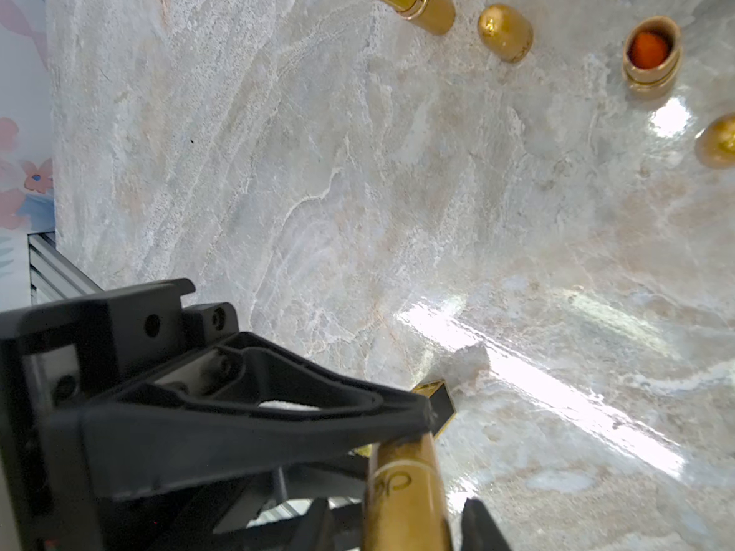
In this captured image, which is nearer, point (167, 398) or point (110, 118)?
point (167, 398)

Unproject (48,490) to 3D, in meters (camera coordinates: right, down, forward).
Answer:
(-0.077, 0.049, 0.109)

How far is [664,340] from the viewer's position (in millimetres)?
192

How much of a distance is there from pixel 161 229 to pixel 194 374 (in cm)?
33.7

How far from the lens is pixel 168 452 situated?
101mm

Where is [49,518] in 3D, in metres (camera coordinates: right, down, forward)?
(-0.075, 0.054, 0.106)

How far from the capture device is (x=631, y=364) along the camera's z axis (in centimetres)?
20.2

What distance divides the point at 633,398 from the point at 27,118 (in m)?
0.71

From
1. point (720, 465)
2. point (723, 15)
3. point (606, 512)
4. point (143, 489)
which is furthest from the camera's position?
point (606, 512)

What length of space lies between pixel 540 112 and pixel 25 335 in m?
0.22

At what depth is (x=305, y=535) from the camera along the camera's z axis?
7.8 centimetres

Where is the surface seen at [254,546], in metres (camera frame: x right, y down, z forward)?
(-0.027, 0.062, 0.105)

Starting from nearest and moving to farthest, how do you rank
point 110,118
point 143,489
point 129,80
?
point 143,489 < point 129,80 < point 110,118

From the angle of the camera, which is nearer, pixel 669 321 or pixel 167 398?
pixel 167 398

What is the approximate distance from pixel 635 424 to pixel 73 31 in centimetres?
58.0

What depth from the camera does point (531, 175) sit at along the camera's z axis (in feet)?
0.71

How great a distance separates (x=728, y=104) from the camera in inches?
6.47

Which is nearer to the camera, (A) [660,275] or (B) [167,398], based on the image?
(B) [167,398]

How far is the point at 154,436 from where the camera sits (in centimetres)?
10.1

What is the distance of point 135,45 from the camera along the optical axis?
394 millimetres

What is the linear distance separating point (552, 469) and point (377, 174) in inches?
7.83

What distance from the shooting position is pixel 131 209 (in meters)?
0.45

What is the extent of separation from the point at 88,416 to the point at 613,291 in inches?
8.44
